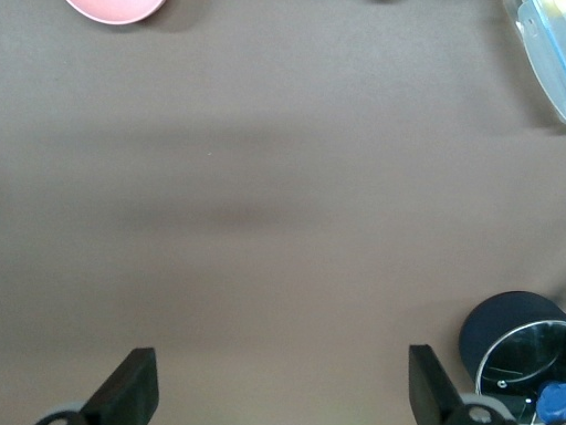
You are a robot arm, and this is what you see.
what is distance of the spot at pixel (143, 291) to the camera
In cm, please. Round it. Spell it out.
Answer: Sixty-three centimetres.
What's the distance to the spot at pixel (400, 50) from the camera position in cm? Round it. Spell it out.
Answer: Fifty-one centimetres.
Quick one: depth of the spot at pixel (433, 205) in cm? Round it. Spell it out.
Answer: Fifty-six centimetres.
What's the length of the vector from the spot at pixel (253, 30) to the spot at pixel (433, 205) in cm? Round it. Spell it out.
Answer: Thirty-two centimetres.
Which is closest to the camera between the spot at pixel (253, 30) and the spot at pixel (67, 195)?
Answer: The spot at pixel (253, 30).
farther from camera: the spot at pixel (420, 387) than the spot at pixel (462, 103)?
Answer: No.
What is the true 3D distance from the spot at pixel (400, 50) to the spot at pixel (143, 291) in cm? Round it. Spell it out.
Answer: Forty-eight centimetres.
